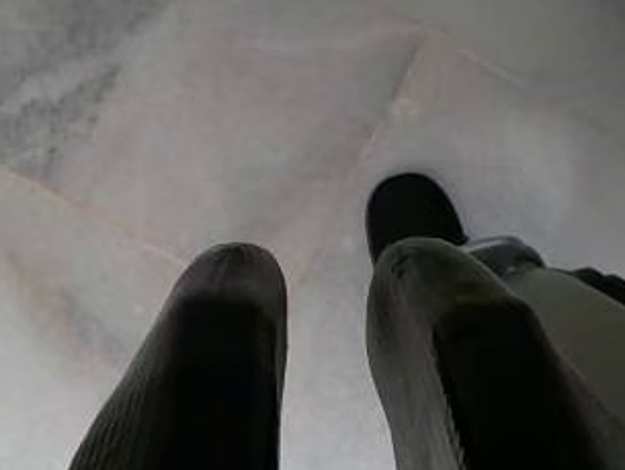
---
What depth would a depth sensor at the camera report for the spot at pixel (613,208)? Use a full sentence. From the viewpoint of this photo, the spot at pixel (613,208) is 0.656m away.
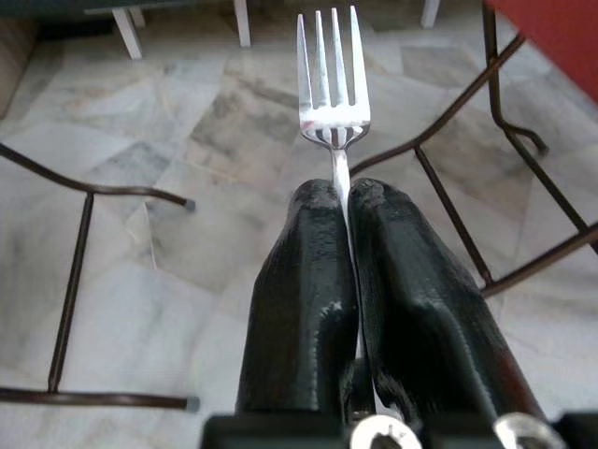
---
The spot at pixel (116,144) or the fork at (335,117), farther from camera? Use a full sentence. Between the spot at pixel (116,144) and the fork at (335,117), the one lying at greater depth is the spot at pixel (116,144).
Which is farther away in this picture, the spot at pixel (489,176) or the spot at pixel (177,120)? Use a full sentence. Between the spot at pixel (489,176) and the spot at pixel (177,120), the more distant from the lens is the spot at pixel (177,120).
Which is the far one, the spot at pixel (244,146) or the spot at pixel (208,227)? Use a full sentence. Of the spot at pixel (244,146) and the spot at pixel (208,227), the more distant from the viewpoint is the spot at pixel (244,146).
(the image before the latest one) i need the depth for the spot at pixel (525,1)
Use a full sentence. The spot at pixel (525,1) appears at a camera distance of 0.654m.
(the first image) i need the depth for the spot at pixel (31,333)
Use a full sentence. The range from the camera to the spot at pixel (31,333) is 0.701m.
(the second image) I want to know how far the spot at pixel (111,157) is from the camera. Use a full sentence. The z-distance from the camera to the spot at pixel (111,157) is 1.101m.
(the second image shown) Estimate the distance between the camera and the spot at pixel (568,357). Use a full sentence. The range from the camera to the spot at pixel (568,357) is 0.764m.
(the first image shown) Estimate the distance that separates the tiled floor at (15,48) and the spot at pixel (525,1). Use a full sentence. Going straight from the tiled floor at (15,48) to the spot at pixel (525,1) covers 0.419m.
